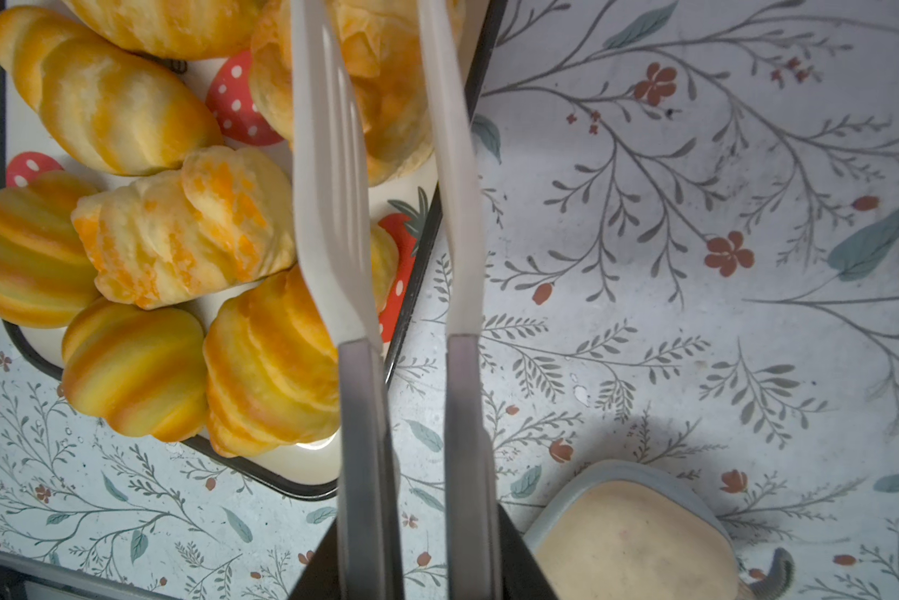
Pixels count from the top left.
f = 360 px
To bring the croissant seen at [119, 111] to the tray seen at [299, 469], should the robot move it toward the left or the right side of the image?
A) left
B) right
B

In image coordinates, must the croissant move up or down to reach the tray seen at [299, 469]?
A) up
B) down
B

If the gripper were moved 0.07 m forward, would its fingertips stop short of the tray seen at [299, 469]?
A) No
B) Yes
B

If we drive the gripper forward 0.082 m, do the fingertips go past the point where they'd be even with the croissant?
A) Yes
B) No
B

